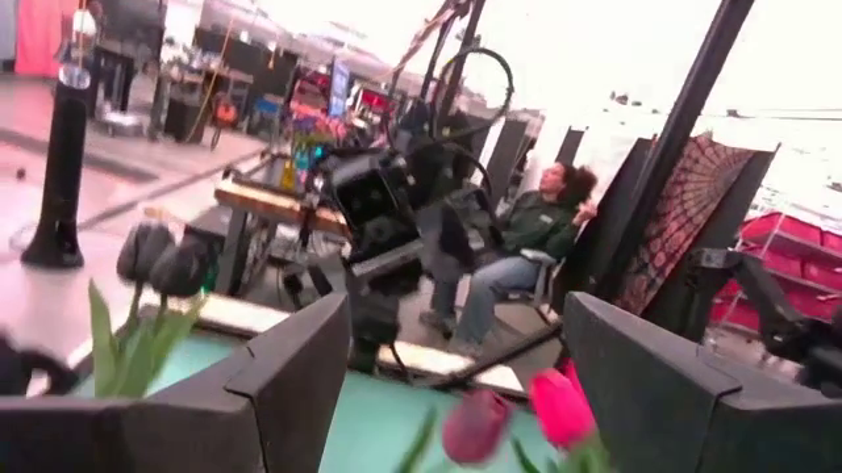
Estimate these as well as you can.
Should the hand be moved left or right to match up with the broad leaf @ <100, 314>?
left

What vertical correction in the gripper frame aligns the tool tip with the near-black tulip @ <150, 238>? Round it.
5 centimetres down

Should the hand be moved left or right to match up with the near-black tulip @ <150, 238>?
left

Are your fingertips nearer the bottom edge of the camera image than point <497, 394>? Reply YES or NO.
NO

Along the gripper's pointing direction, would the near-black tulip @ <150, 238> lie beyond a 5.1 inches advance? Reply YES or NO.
YES

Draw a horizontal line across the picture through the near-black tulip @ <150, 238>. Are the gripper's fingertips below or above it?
below

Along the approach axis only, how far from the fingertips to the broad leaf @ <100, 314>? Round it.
16 centimetres

